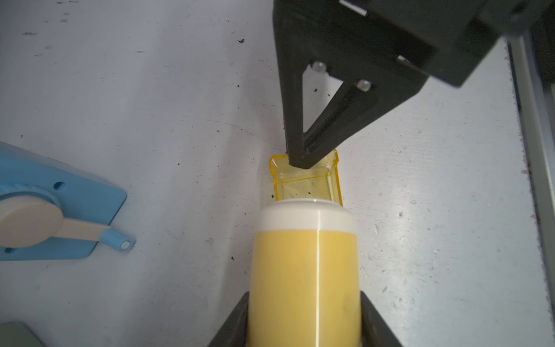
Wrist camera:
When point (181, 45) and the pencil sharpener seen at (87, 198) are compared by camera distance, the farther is point (181, 45).
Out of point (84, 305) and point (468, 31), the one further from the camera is point (84, 305).
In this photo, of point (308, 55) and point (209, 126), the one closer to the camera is point (308, 55).
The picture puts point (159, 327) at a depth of 14.3 cm.
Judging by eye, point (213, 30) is 22.1 cm from the camera.
